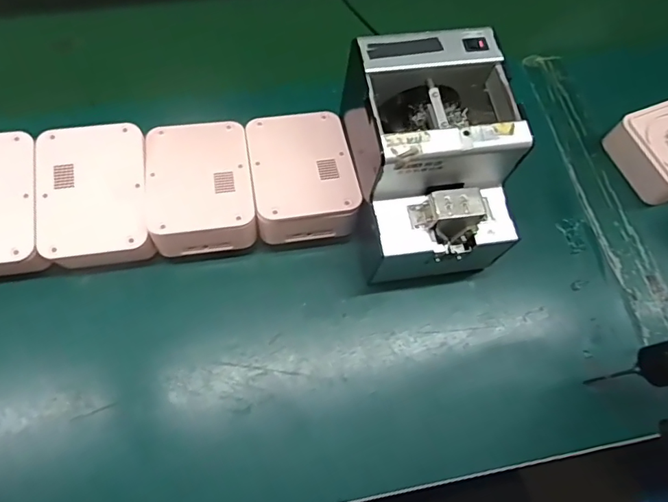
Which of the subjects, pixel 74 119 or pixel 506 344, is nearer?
pixel 506 344

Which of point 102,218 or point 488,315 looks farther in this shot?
point 488,315

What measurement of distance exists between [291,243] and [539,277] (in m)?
0.255

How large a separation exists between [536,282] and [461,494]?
225 millimetres

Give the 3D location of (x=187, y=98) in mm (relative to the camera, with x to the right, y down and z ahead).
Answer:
(-250, -261, 829)

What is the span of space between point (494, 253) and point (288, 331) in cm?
21.3

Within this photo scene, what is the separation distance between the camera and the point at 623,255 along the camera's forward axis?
531mm

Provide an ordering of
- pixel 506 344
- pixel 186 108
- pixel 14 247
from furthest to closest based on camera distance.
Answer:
1. pixel 186 108
2. pixel 506 344
3. pixel 14 247

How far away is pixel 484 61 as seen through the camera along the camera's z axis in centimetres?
42.7

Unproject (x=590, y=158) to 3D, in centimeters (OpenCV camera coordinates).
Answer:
(29.2, -10.6, 57.7)

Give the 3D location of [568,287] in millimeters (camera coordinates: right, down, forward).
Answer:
(237, 37, 512)

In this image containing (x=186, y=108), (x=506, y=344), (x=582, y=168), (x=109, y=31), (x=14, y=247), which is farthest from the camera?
(x=186, y=108)

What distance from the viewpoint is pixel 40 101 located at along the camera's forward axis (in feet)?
2.453

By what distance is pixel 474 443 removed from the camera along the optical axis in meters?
0.449

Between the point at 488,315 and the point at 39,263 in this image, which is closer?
the point at 39,263

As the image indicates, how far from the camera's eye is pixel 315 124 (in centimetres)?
50.1

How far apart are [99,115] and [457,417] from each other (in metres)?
0.718

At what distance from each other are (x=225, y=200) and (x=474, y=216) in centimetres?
22.0

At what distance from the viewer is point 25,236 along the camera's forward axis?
1.406ft

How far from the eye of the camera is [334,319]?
1.575 ft

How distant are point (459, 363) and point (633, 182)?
29.3 centimetres

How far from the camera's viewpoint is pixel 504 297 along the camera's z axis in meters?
0.504

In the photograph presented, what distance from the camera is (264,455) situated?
436mm
